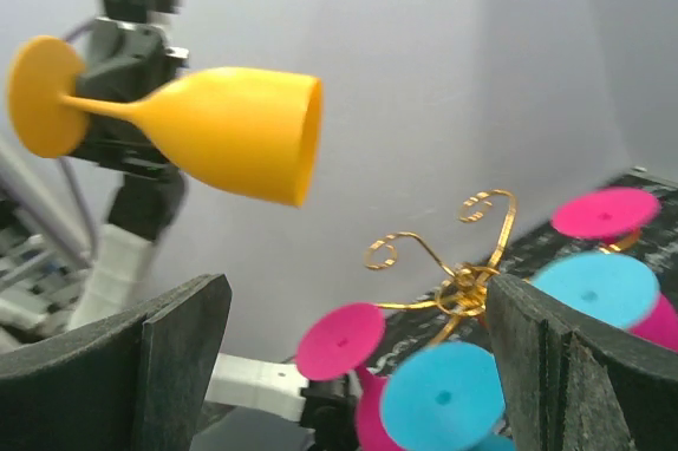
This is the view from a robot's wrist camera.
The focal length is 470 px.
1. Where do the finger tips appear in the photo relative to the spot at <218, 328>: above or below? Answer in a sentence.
The finger tips appear above the spot at <218, 328> in the photo.
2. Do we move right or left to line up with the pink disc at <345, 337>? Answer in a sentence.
I'd say left.
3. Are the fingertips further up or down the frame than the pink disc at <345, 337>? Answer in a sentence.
The fingertips are further up in the frame.
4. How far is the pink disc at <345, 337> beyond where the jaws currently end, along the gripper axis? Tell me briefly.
About 8.1 cm, forward only.
